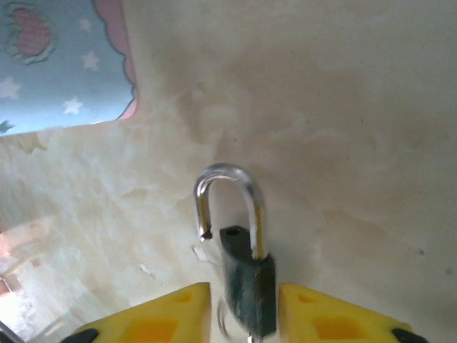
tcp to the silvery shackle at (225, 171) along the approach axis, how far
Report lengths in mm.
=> ~28mm
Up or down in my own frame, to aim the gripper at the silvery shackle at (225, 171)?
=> up
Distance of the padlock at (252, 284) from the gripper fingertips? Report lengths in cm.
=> ~0.5cm
